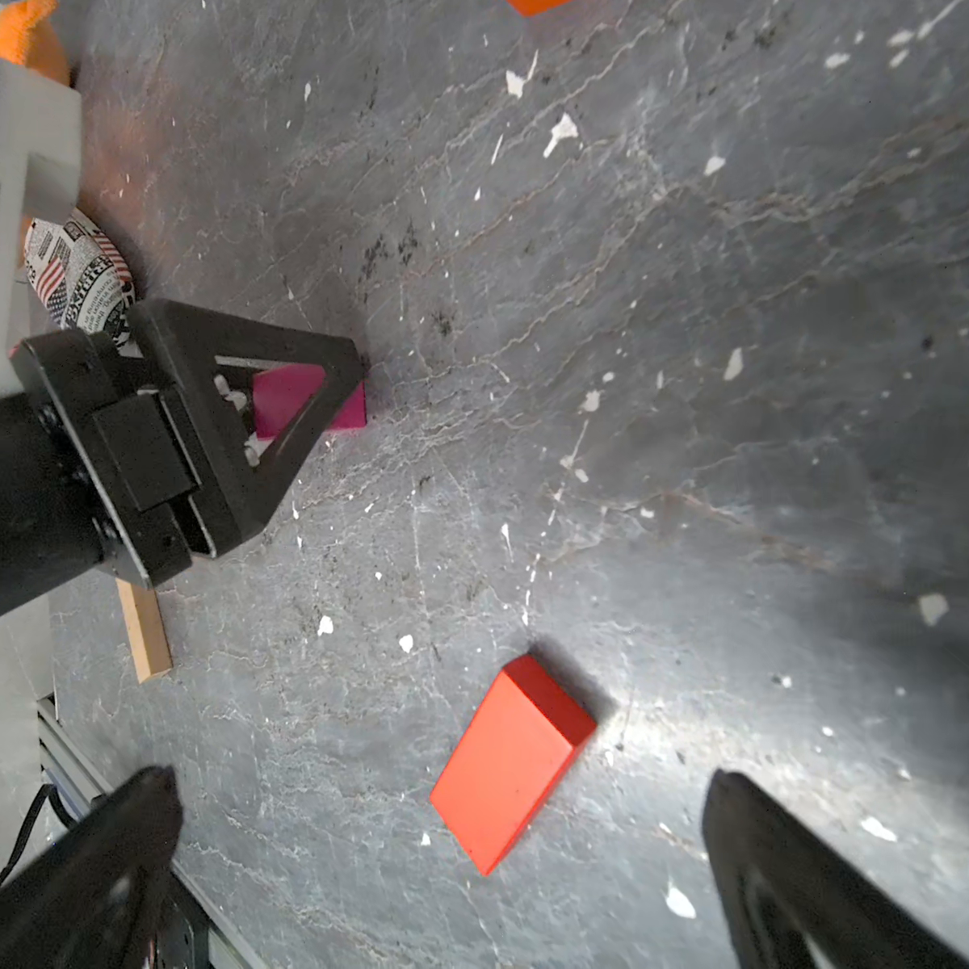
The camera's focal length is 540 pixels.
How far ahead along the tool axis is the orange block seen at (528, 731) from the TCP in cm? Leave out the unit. 5.0
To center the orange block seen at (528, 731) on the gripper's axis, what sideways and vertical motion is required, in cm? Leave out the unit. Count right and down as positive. 2.2, 4.3
